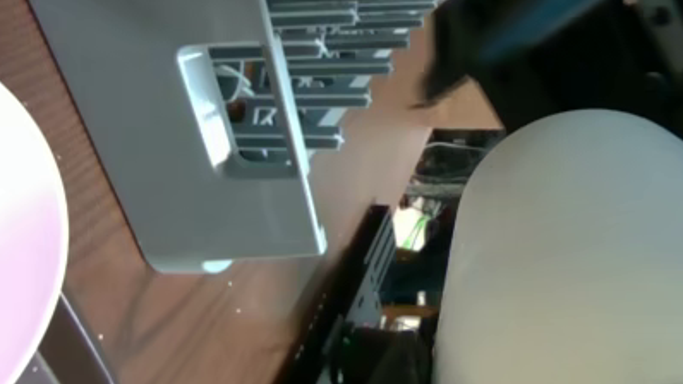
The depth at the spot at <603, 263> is 6.7 cm.
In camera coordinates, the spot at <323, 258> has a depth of 53.2 cm.
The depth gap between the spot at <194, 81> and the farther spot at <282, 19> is 8.6 cm.
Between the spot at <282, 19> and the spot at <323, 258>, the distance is 25.9 cm.
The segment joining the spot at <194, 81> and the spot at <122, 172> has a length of 6.8 cm.
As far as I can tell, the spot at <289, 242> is 27.9 cm from the camera.
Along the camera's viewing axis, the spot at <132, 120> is 26.4 cm out.
